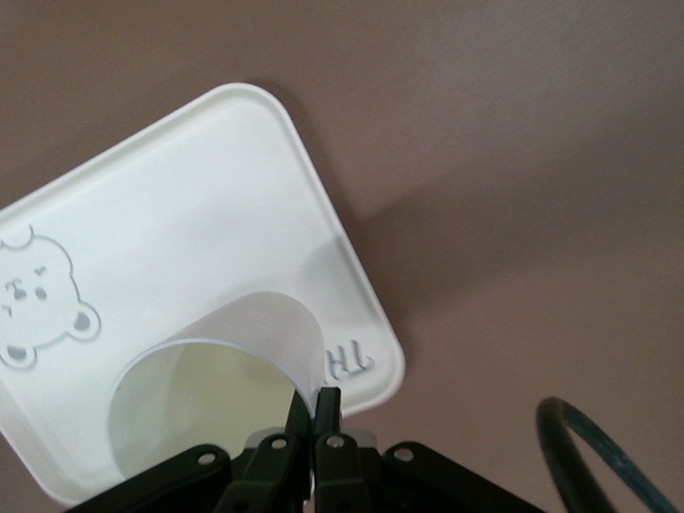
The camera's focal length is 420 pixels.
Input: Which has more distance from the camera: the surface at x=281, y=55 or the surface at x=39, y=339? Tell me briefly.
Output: That would be the surface at x=39, y=339.
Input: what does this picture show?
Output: a black gripper is at the rim of a white cup that sits on a white tray with a bear face on it, all on a brown surface.
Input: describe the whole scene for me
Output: a white tray with rounded corners, a bear face and some lettering lies on a plain brown surface, with a white cup on it. black gripper jaws reach in from the bottom and meet the cup's rim. a dark curved cable or tube shows at the lower right, and soft shadows fall across the surface.
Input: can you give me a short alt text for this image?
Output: black gripper at the edge of a white cup on a bear-face tray.
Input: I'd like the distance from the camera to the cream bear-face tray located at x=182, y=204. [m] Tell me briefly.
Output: Around 0.266 m.
